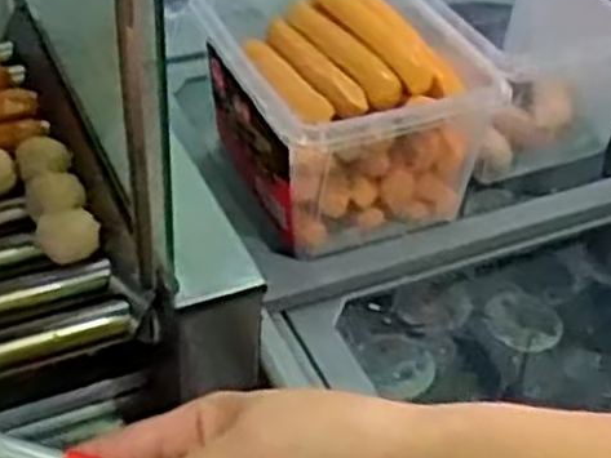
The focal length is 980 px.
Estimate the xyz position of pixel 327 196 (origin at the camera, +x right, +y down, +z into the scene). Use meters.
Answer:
(0.015, -0.022, 0.659)

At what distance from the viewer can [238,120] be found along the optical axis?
0.683 meters

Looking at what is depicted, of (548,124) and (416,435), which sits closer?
(416,435)

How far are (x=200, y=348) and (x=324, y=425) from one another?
0.913 feet

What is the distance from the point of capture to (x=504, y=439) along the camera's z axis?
1.172 feet

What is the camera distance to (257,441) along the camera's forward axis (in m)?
0.338

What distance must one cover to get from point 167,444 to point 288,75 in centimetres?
36.1

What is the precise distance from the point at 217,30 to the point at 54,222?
6.97 inches

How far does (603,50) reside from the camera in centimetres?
70.2

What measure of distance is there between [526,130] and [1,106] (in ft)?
1.261

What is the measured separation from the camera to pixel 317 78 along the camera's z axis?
67.5 cm

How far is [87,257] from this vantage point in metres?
0.579

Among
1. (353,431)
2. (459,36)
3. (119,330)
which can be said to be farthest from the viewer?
(459,36)

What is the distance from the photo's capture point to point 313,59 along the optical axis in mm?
685

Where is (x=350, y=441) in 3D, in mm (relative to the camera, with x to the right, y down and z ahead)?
(16, 75, 344)

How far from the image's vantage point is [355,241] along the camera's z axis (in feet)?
2.241

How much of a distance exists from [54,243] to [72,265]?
0.017m

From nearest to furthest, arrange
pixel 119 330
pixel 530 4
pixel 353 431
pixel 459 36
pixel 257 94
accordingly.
1. pixel 353 431
2. pixel 119 330
3. pixel 257 94
4. pixel 459 36
5. pixel 530 4

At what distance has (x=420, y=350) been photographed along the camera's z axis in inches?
43.05

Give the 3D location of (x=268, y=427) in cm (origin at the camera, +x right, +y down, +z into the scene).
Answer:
(-1.3, 6.9, 34.2)

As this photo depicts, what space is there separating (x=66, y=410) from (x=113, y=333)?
79 mm

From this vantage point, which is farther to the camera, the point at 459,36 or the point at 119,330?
the point at 459,36

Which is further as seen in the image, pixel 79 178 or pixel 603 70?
pixel 603 70
